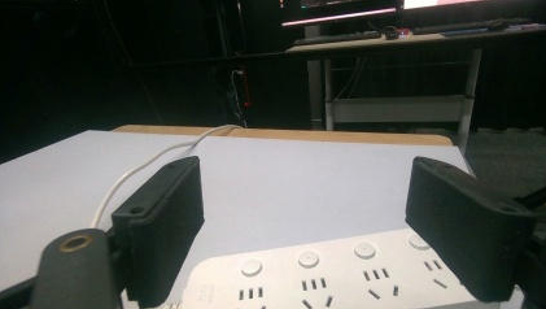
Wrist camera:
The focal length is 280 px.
Input: Would pixel (62, 112) be farther from the viewpoint than the strip near (336, 274)? Reply YES or NO.
Output: YES
Input: In the actual world, pixel (298, 164) is how far from the strip near (336, 274)? Measure in inches.
Output: Close to 9.4 inches.
Input: So which is further, pixel (304, 51) or pixel (273, 72)?
Output: Pixel (273, 72).
Input: How far does pixel (199, 135) lie from the point of view of this shot? Measure in inches.
Output: About 23.4 inches.
